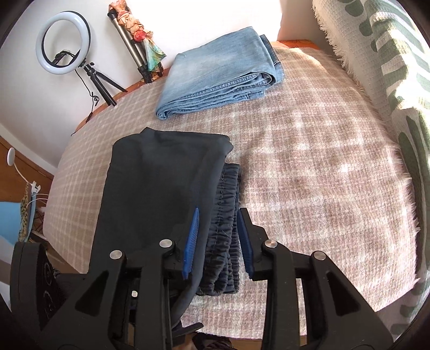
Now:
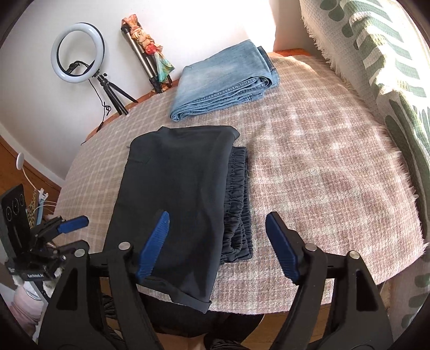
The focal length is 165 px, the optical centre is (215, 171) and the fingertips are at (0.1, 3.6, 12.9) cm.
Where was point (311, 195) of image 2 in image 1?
[310, 228]
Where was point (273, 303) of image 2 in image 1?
[256, 332]
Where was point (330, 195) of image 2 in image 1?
[331, 229]
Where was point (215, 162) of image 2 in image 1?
[203, 185]
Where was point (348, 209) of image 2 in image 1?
[348, 246]
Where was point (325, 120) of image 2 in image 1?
[334, 132]
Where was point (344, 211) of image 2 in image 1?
[342, 248]
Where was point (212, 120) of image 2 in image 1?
[203, 121]
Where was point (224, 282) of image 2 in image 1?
[209, 309]
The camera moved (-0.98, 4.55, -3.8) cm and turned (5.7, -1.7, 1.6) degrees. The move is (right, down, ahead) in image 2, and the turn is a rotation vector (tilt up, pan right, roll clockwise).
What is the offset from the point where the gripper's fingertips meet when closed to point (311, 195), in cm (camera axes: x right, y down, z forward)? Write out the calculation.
Match in image 1: (310, 228)
Lens distortion: too large to triangulate
Estimated depth ≈ 18.0 cm
Right of the camera ≈ 12.1 cm
Down from the camera ≈ 3.0 cm
Offset = (right, down, depth) − fingertips = (12.1, 3.0, 18.0) − (0.1, 3.6, 12.9) = (12.0, -0.6, 5.1) cm
Would closing now pinch that exact spot? no
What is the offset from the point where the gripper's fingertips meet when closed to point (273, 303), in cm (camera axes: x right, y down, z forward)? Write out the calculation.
Match in image 1: (256, 332)
Lens distortion: too large to triangulate
Estimated depth ≈ 13.4 cm
Right of the camera ≈ 6.6 cm
Down from the camera ≈ 14.8 cm
Offset = (right, down, depth) − fingertips = (6.6, 14.8, 13.4) − (0.1, 3.6, 12.9) = (6.5, 11.2, 0.5) cm
Would closing now pinch that exact spot? no
